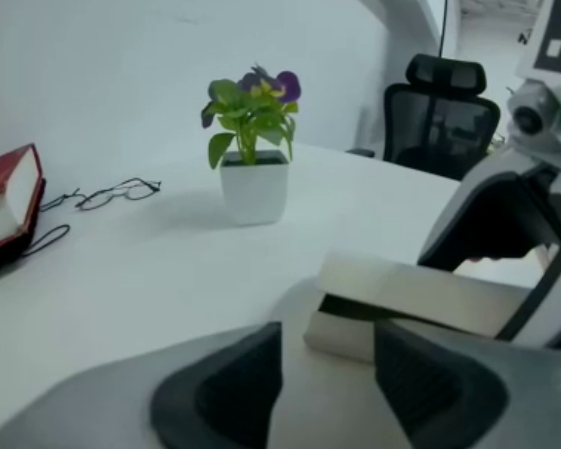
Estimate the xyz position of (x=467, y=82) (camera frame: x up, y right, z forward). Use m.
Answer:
(0.566, 0.714, 0.595)

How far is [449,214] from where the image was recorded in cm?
12.9

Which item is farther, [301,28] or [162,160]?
[301,28]

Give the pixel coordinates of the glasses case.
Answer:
(430, 304)

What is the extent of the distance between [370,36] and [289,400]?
1175mm

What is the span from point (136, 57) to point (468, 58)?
3510mm

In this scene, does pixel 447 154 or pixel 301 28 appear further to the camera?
pixel 447 154

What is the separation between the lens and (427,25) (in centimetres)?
96.2

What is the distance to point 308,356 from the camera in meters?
0.121

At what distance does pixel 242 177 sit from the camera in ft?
0.678

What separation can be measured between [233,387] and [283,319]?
74 millimetres

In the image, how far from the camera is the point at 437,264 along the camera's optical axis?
0.425ft

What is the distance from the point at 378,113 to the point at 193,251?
1.237m

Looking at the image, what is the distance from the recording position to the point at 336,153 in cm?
50.4

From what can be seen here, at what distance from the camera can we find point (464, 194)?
11.8 cm

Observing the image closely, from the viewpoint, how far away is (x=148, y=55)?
1.012 ft

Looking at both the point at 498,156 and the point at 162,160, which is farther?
the point at 162,160

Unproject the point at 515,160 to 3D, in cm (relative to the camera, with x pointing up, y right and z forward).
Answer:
(3.8, 14.0, 8.7)
